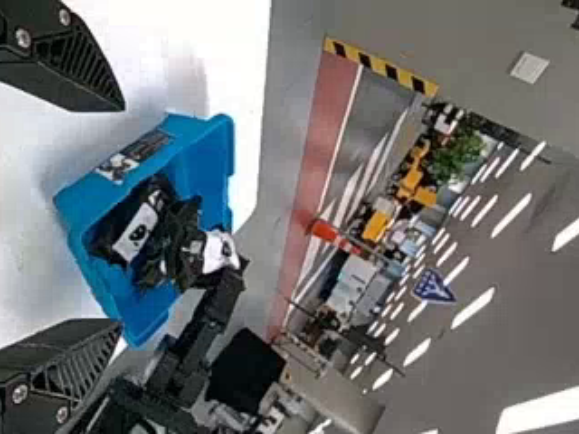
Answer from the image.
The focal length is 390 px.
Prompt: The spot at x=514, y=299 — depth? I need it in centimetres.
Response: Around 483.0 cm

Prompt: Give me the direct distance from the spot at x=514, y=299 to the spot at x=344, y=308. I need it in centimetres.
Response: Around 414.7 cm

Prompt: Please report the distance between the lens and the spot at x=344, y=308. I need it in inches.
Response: Around 337.3 in

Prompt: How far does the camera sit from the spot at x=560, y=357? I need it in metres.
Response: Around 3.476 m

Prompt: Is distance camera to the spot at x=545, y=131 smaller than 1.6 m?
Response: No

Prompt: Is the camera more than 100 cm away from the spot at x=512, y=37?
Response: Yes

